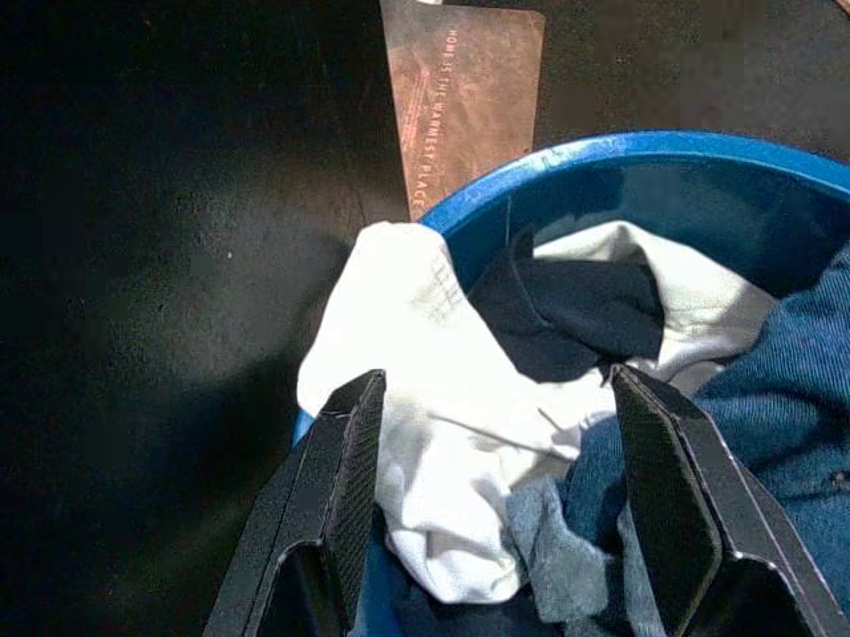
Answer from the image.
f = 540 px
### Teleop here, how wide is the dark navy garment at (562, 317) so I can set the jaws? Use a full sentence.
For the dark navy garment at (562, 317), the width is 6.2 centimeters.

### wondering how long the dark navy garment at (562, 317) is
Use a full sentence.
The physical length of the dark navy garment at (562, 317) comes to roughly 9.6 centimeters.

### Q: distance between the white cloth at (470, 427) and the dark navy garment at (562, 317)? Use a full sentence.
A string stretched from the white cloth at (470, 427) to the dark navy garment at (562, 317) would measure 7.5 centimeters.

